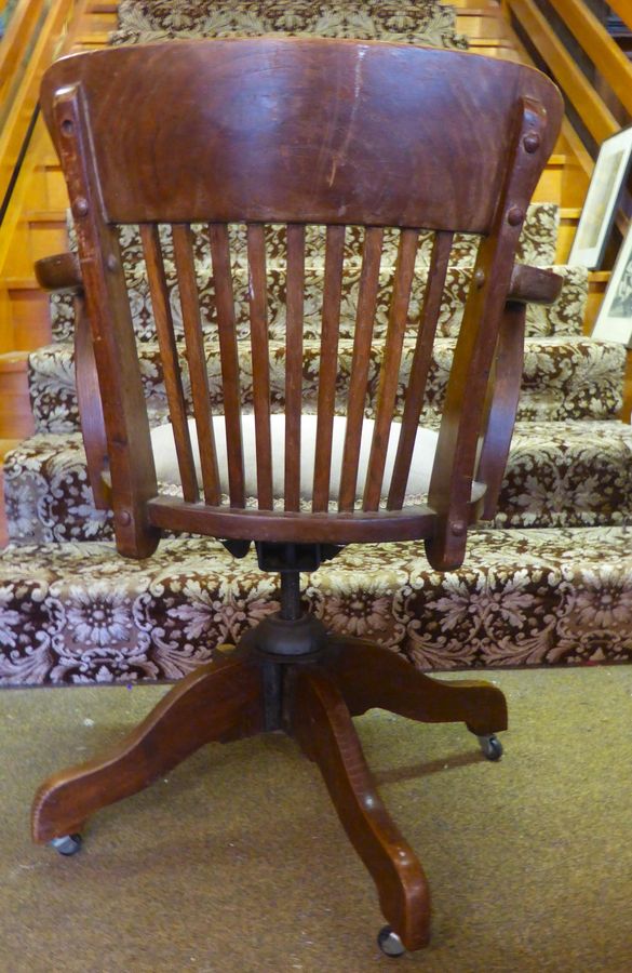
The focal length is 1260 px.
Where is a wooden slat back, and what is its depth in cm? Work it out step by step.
Location: (295, 363)
Edges: (293, 508), (295, 225)
Apparent span = √((295 − 293)² + (508 − 225)²) = 283 px
Physical span ≈ 28.5 cm
Distance = focal length × physical span ÷ apparent span = 1260 × 28.5 ÷ 283 = 126.9 cm
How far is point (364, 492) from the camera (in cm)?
133.4
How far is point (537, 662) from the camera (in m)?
2.009
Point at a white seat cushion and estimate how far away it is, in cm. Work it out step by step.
Location: (307, 455)
Edges: (153, 449), (432, 462)
Apparent span = √((432 − 153)² + (462 − 449)²) = 279 px
Physical span ≈ 32.3 cm
Distance = focal length × physical span ÷ apparent span = 1260 × 32.3 ÷ 279 = 145.9 cm
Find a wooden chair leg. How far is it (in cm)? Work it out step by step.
Location: (360, 802)
Edges: (297, 666), (425, 943)
Apparent span = √((425 − 297)² + (943 − 666)²) = 305 px
Physical span ≈ 34.3 cm
Distance = focal length × physical span ÷ apparent span = 1260 × 34.3 ÷ 305 = 141.7 cm
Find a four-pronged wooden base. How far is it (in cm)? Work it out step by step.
Location: (311, 727)
Edges: (42, 785), (506, 723)
Apparent span = √((506 − 42)² + (785 − 723)²) = 468 px
Physical span ≈ 56.0 cm
Distance = focal length × physical span ÷ apparent span = 1260 × 56.0 ÷ 468 = 150.8 cm
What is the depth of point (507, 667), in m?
2.010
